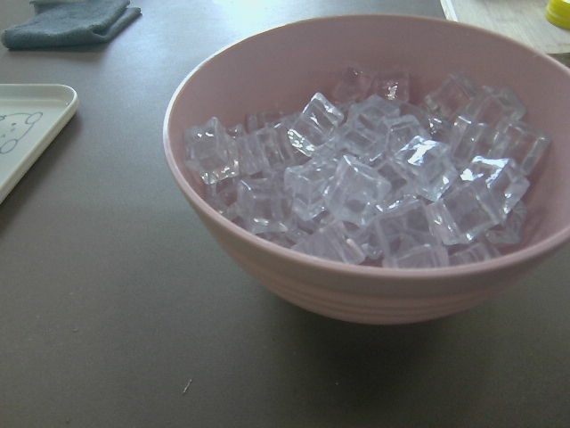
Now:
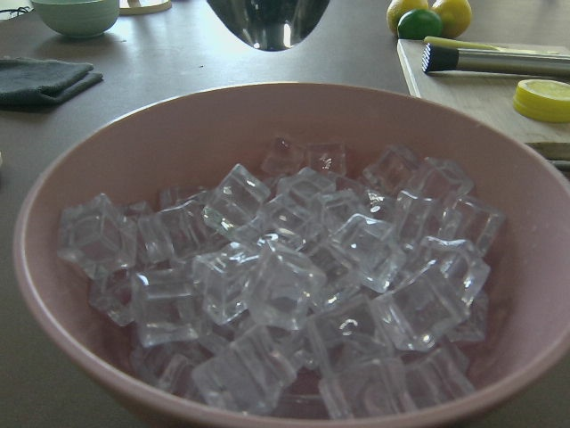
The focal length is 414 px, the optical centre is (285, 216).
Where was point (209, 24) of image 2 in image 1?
out of view
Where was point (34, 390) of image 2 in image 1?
[165, 276]
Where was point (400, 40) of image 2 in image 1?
out of view
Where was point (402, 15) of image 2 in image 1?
out of view
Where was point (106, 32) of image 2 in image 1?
out of view
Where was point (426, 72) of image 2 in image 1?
out of view
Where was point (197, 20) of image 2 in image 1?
out of view
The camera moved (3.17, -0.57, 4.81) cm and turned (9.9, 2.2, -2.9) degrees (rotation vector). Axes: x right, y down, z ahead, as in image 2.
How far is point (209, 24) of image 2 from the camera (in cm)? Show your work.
Same point in image 1: out of view, so can't triangulate
Depth by eye: about 74.5 cm
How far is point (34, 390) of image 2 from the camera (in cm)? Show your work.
Same point in image 1: (165, 276)
Lens distortion: small
Corrected for the turn = (165, 276) rotated by (-9.9, -2.2, 2.9) degrees = (137, 346)
Disparity in x = 137 - 34 = 103 px
Pixels from centre = 137 - 285 = -148 px
Depth = (focal length * move right - pixels from centre * move ahead) / disparity = (414 * 3.17 - (-148) * 4.81) / 103 = (1312.38 - (-711.88)) / 103 = 2024.26 / 103 = 19.7 cm
